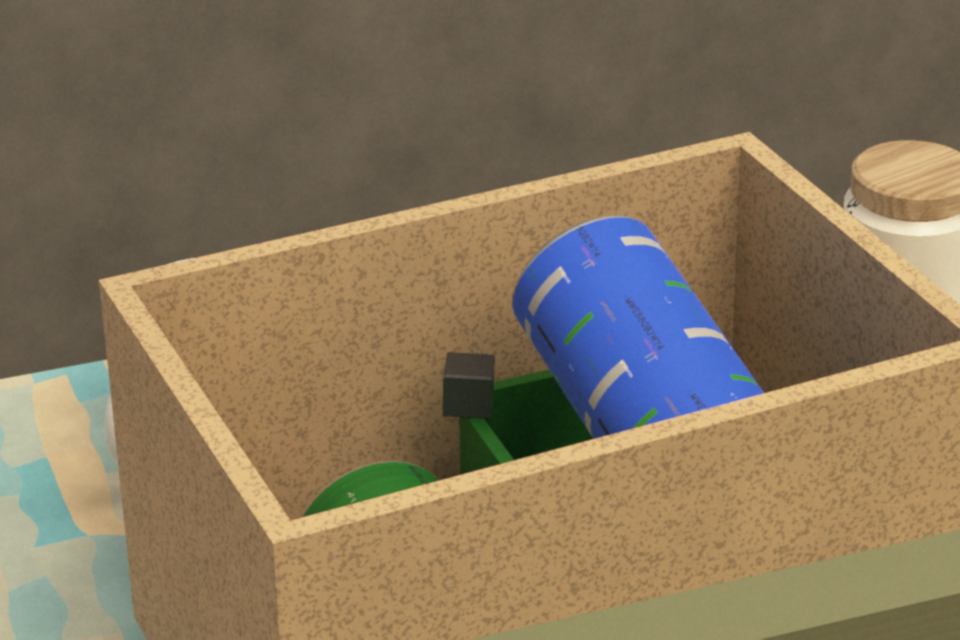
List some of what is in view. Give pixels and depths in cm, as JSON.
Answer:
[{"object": "block", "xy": [468, 385], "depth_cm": 107.9}]

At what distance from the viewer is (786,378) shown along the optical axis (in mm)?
1140

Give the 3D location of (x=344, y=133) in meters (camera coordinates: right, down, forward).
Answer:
(-0.086, -0.118, 1.632)

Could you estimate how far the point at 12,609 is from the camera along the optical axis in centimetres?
113.0

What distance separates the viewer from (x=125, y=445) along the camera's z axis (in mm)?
1061

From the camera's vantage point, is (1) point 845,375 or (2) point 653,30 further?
(2) point 653,30

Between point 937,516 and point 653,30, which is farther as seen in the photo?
point 653,30

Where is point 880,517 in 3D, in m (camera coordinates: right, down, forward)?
(0.156, 0.077, 1.000)

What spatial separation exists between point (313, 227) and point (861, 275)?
2.159 feet

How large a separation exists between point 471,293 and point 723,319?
0.13 m

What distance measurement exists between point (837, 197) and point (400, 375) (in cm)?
73.9

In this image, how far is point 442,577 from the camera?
3.018ft

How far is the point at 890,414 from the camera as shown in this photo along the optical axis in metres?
0.98

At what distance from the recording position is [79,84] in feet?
5.10

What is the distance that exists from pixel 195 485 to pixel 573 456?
0.481 feet

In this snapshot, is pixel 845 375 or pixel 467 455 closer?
pixel 845 375

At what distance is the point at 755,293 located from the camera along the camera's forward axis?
45.24 inches

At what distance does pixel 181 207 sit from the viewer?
1620 mm
